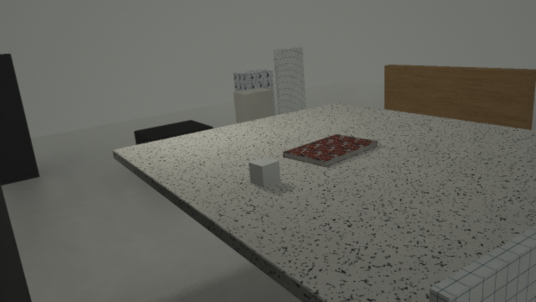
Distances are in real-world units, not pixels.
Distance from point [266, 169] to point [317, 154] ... 0.21 m
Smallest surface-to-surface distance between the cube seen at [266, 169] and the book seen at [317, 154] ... 0.13 m
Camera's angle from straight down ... 74°
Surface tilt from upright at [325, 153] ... 90°
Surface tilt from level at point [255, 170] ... 90°
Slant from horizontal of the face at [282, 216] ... 0°
